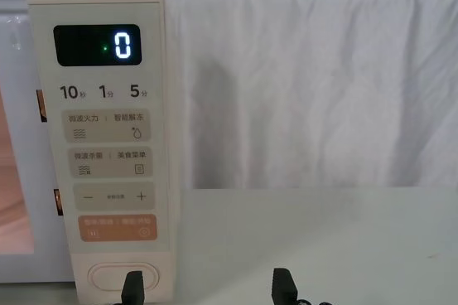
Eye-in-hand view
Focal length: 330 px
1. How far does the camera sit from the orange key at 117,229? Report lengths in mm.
249 mm
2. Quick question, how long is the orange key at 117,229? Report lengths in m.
0.059 m
